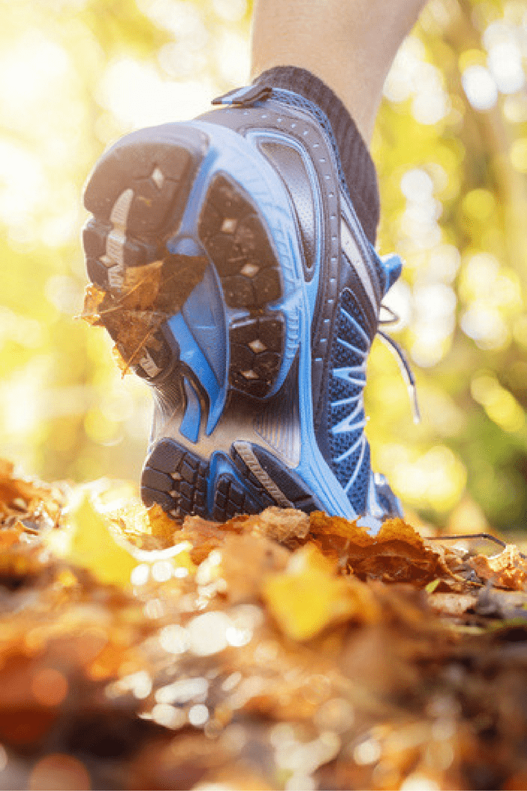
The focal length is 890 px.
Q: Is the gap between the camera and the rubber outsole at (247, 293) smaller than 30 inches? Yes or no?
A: Yes.
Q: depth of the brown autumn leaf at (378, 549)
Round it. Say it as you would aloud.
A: Thirteen inches.
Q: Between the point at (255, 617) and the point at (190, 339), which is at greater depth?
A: The point at (190, 339).
